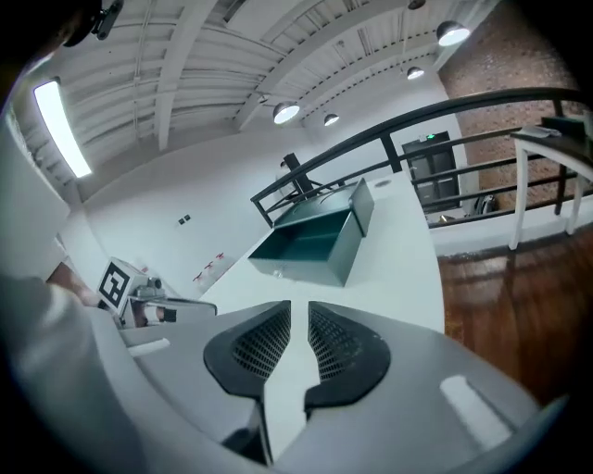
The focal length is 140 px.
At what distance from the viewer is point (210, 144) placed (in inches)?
94.66

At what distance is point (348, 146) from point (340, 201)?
2.339 feet

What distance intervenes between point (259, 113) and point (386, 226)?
447.3 centimetres

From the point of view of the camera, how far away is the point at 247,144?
297.5cm

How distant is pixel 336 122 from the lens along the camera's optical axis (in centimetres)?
392.8

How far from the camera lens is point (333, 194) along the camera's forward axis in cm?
34.5

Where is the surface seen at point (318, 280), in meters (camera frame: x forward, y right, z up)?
(0.209, 0.032, -0.071)

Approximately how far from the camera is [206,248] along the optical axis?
86.57 inches

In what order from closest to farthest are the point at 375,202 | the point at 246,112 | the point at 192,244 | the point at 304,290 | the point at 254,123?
1. the point at 304,290
2. the point at 375,202
3. the point at 192,244
4. the point at 246,112
5. the point at 254,123

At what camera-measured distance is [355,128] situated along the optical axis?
3.719 meters

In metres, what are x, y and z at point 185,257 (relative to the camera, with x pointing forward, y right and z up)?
(1.957, -1.867, -0.379)

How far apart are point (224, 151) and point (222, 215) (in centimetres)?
147.8

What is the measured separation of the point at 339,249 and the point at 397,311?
4.07 inches

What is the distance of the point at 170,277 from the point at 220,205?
1542 millimetres

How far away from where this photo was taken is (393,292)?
0.456 feet

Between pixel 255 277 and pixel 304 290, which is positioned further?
pixel 255 277

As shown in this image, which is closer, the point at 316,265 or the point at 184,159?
the point at 316,265

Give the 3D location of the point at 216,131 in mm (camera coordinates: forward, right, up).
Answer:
(2484, -1847, 2347)

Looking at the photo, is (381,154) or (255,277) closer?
(255,277)

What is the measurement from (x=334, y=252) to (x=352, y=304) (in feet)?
0.229

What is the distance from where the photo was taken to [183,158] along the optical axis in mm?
2054

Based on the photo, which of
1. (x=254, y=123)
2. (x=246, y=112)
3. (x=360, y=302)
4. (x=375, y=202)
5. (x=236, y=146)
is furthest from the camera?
(x=254, y=123)

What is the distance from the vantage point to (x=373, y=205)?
0.328 meters
